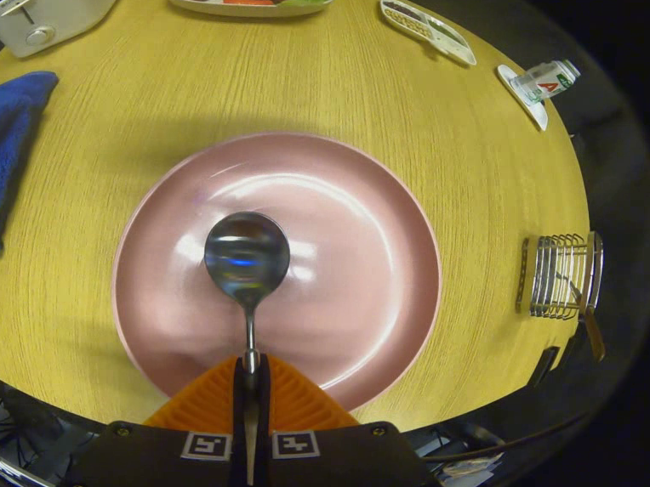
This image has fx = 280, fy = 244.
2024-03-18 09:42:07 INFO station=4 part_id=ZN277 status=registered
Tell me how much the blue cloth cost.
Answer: The photo can't show what the blue cloth cost, so I can't tell.
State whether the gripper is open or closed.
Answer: The gripper is closed.
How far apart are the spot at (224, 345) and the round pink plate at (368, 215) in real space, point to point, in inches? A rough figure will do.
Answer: 5
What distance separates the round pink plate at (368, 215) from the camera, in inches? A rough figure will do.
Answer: 7
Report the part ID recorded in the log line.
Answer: The part ID is ZN277.
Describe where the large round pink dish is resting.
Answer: The pink dish is on a table with a light wood-grain surface.
